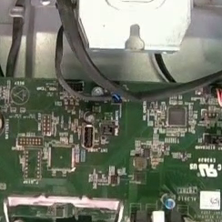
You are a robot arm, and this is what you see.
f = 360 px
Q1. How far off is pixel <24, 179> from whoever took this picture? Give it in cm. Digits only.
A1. 23.2

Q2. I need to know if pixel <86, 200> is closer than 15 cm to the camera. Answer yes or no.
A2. No.

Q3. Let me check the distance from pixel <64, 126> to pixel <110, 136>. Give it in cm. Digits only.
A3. 3.0

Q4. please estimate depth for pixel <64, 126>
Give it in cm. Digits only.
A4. 23.4

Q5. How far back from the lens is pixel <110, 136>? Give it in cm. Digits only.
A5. 23.8

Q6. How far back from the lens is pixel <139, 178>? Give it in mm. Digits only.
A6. 241

